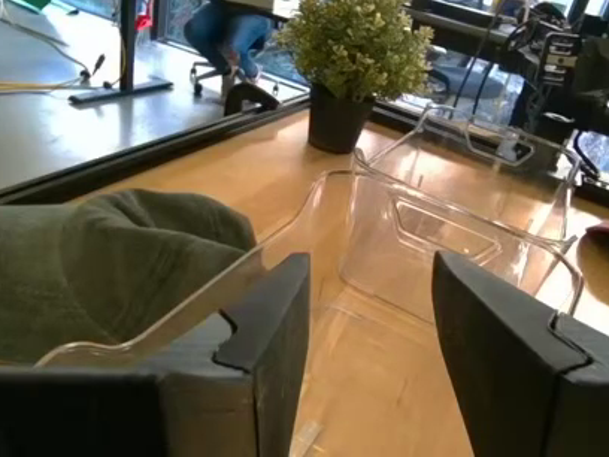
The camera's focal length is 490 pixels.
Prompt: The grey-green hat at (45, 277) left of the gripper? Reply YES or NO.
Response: YES

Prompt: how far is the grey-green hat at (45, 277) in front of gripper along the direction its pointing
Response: Still 0.152 m.

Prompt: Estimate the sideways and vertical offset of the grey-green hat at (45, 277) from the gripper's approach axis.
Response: You'd move 0.179 m to the left and 0.088 m down.

